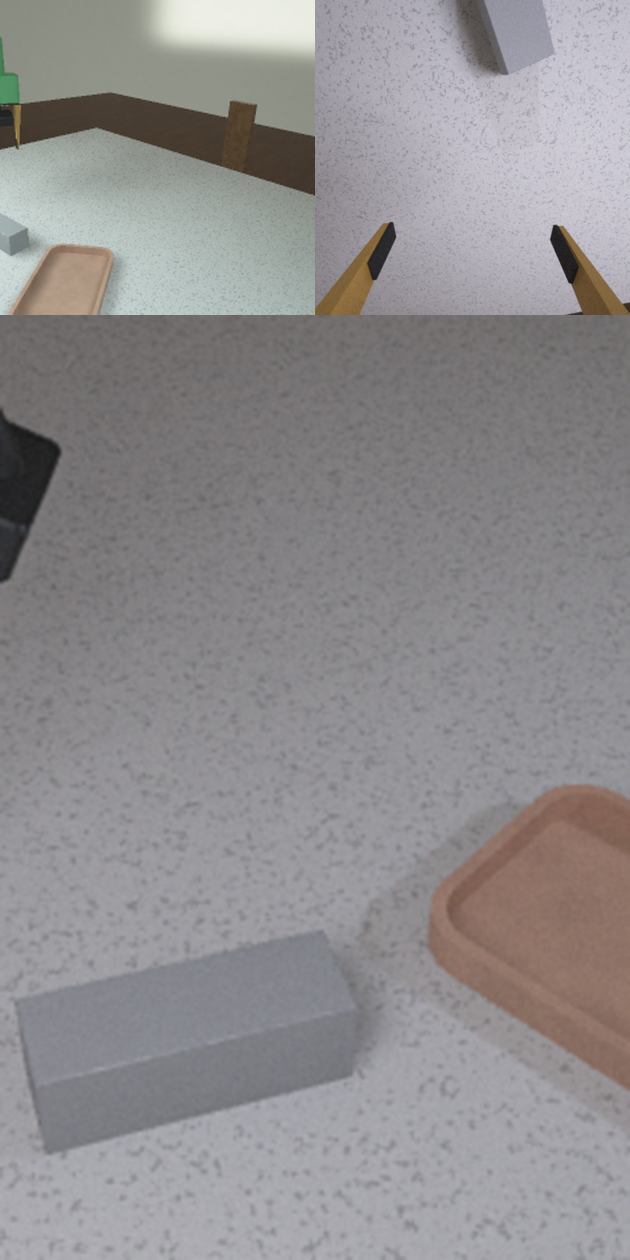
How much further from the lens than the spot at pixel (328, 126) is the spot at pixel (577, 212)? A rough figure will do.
2 inches
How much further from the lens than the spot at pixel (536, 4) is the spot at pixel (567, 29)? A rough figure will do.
2 inches
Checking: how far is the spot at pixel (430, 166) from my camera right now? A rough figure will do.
10 inches
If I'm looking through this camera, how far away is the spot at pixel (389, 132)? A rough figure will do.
10 inches
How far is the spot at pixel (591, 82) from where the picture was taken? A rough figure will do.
9 inches
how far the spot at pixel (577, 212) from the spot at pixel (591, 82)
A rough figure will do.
7 inches
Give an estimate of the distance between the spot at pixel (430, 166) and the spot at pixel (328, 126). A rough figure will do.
5 inches
